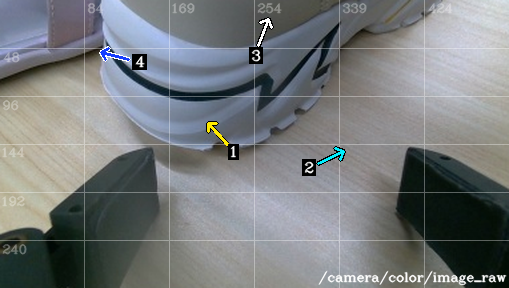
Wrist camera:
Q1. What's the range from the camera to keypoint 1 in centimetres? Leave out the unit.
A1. 9.3

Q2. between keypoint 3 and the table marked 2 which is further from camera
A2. table marked 2

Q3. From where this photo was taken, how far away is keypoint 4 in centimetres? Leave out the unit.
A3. 13.6

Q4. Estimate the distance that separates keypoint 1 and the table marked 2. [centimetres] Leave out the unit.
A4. 5.3

